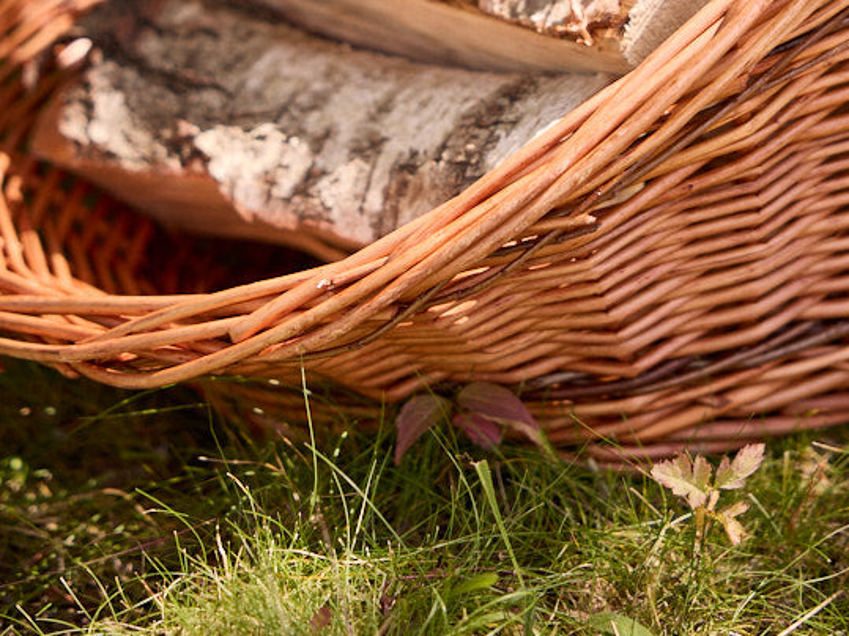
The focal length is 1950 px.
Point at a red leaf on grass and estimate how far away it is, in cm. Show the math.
Position in the image: (498, 408)
Edges: (460, 391), (541, 433)
Size in the image = √((541 - 460)² + (433 - 391)²) = 91 px
Physical size ≈ 3.9 cm
Distance from the camera = focal length × physical size / size in the image = 1950 × 3.9 / 91 = 83.6 cm
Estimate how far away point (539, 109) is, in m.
0.85
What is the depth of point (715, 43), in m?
0.75
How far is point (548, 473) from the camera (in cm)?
85.1
